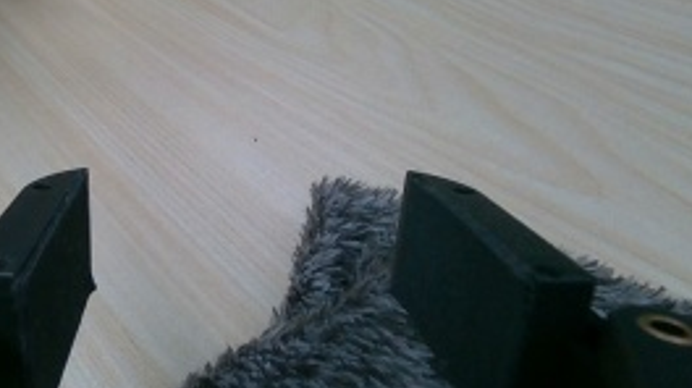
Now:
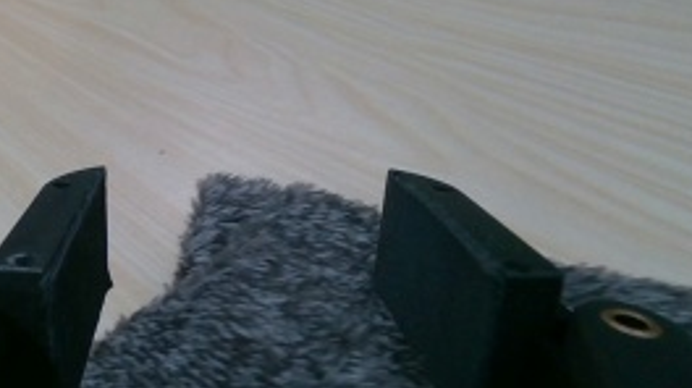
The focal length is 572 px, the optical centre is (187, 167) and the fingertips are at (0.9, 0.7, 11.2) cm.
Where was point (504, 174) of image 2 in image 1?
[671, 204]
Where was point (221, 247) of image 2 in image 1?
[344, 272]
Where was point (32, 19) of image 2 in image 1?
out of view
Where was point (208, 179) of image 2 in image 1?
[324, 184]
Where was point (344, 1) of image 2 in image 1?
out of view
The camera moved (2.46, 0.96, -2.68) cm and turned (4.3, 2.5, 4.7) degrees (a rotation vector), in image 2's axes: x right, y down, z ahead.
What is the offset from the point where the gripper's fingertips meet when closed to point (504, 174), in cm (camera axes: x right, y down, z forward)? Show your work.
Match in image 1: (671, 204)
Lens distortion: small
Without the rotation = (671, 204) rotated by (-4.3, -2.5, -4.7) degrees = (635, 208)
Shift in x = 635 − 504 = 131 px
Pixels from centre = 635 − 187 = 448 px
Depth = (focal length × move right − pixels from centre × move ahead) / shift = (572 × 2.46 − 448 × (-2.68)) / 131 = (1407.12 − (-1200.64)) / 131 = 2607.76 / 131 = 19.9 cm
Right of the camera = (x − centre x) × depth / focal length = (504 − 187) × 19.9 / 572 = 11.0 cm
Down from the camera = (y − centre y) × depth / focal length = (174 − 167) × 19.9 / 572 = 0.2 cm
Offset = (right, down, depth) − fingertips = (11.0, 0.2, 19.9) − (0.9, 0.7, 11.2) = (10.1, -0.5, 8.7) cm
Between the fingers? no
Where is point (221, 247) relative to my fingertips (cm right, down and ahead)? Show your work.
Match in image 1: (344, 272)
Lens distortion: small
Without the rotation = (344, 272) rotated by (-4.3, -2.5, -4.7) degrees = (330, 303)
Shift in x = 330 − 221 = 109 px
Pixels from centre = 330 − 187 = 143 px
Depth = (focal length × move right − pixels from centre × move ahead) / shift = (572 × 2.46 − 143 × (-2.68)) / 109 = (1407.12 − (-383.24)) / 109 = 1790.36 / 109 = 16.4 cm
Right of the camera = (x − centre x) × depth / focal length = (221 − 187) × 16.4 / 572 = 1.0 cm
Down from the camera = (y − centre y) × depth / focal length = (247 − 167) × 16.4 / 572 = 2.3 cm
Offset = (right, down, depth) − fingertips = (1.0, 2.3, 16.4) − (0.9, 0.7, 11.2) = (0.1, 1.6, 5.2) cm
Between the fingers? no
